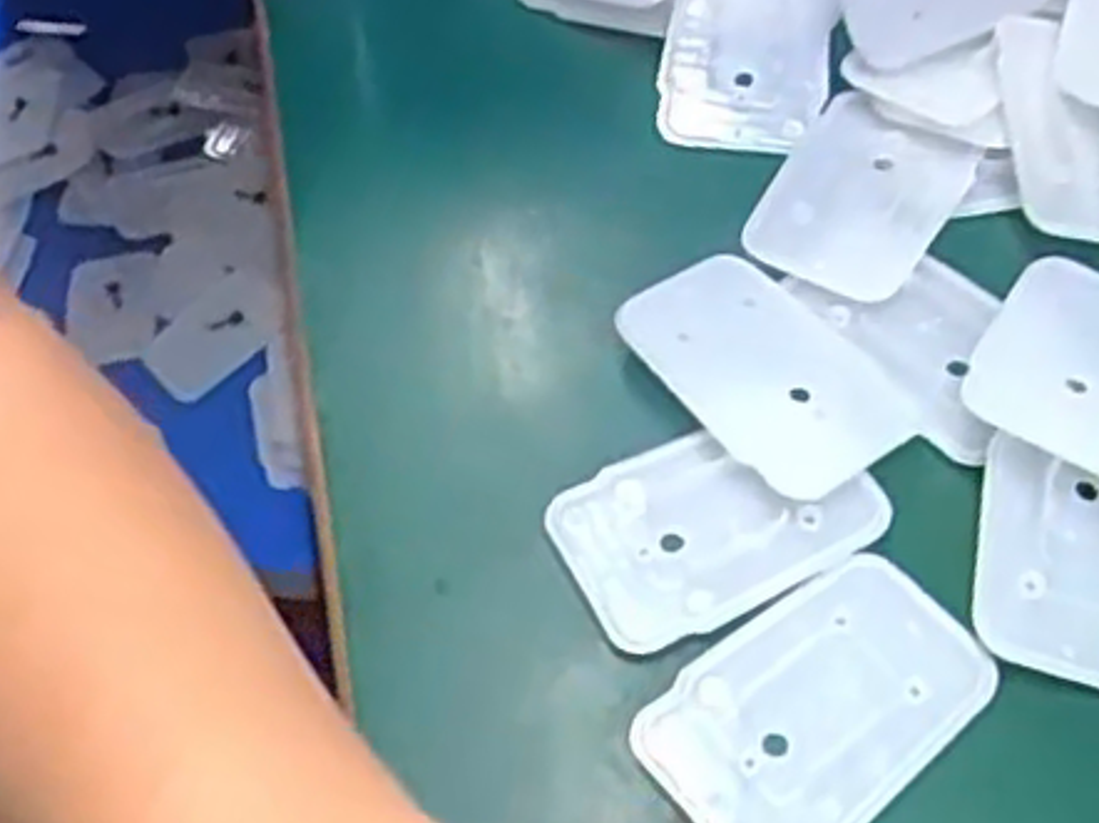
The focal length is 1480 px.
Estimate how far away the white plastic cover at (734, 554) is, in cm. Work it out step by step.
Opposite edges: (598, 622), (870, 473)
True size ≈ 6.8 cm
Size in the image = √((870 − 598)² + (622 − 473)²) = 310 px
Depth = focal length × true size / size in the image = 1480 × 6.8 / 310 = 32.5 cm
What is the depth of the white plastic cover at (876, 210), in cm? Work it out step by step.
Opposite edges: (908, 127), (815, 286)
True size ≈ 4.8 cm
Size in the image = √((908 − 815)² + (286 − 127)²) = 184 px
Depth = focal length × true size / size in the image = 1480 × 4.8 / 184 = 38.6 cm
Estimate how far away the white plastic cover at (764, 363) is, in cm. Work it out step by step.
Opposite edges: (670, 277), (864, 470)
True size ≈ 6.4 cm
Size in the image = √((864 − 670)² + (470 − 277)²) = 274 px
Depth = focal length × true size / size in the image = 1480 × 6.4 / 274 = 34.6 cm
